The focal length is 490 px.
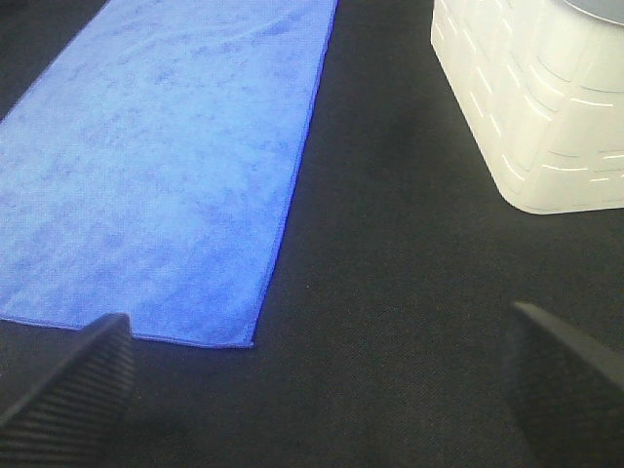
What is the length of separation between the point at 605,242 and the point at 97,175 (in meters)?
0.48

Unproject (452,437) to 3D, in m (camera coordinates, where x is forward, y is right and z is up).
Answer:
(0.333, 0.095, -0.149)

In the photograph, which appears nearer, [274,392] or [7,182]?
[274,392]

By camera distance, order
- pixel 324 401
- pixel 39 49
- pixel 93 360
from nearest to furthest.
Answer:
1. pixel 93 360
2. pixel 324 401
3. pixel 39 49

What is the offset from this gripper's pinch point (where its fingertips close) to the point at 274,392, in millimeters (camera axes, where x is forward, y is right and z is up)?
(233, -27, -95)

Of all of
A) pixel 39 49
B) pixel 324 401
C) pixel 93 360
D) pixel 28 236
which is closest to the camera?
pixel 93 360

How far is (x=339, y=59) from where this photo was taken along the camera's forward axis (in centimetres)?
60.8

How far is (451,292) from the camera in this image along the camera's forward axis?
15.82 inches

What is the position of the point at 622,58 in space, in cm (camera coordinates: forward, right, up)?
(31.6, 19.9, 10.2)

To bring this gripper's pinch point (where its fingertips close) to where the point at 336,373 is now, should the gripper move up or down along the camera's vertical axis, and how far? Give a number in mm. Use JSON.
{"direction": "down", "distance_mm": 85}

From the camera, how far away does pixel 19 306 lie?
39.7cm

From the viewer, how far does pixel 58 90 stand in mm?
572

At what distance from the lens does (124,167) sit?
1.623ft

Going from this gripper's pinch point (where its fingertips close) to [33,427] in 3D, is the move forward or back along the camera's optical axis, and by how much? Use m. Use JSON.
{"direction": "back", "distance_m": 0.041}

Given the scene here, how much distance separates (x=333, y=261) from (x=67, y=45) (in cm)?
46.9

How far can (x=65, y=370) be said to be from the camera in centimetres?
9.0

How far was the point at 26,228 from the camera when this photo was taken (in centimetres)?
44.6

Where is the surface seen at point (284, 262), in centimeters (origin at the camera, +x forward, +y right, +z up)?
(42.2, -2.4, -4.0)

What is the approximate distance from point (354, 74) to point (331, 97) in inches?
2.02

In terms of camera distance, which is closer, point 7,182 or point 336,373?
point 336,373

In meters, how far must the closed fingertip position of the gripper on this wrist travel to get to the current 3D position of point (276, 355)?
0.26

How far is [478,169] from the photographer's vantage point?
1.603 ft

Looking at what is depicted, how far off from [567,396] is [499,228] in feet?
1.21

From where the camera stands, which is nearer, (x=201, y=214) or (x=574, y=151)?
(x=574, y=151)

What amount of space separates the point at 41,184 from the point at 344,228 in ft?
0.98

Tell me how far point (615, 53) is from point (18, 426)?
0.36 metres

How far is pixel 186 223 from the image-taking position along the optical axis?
0.45m
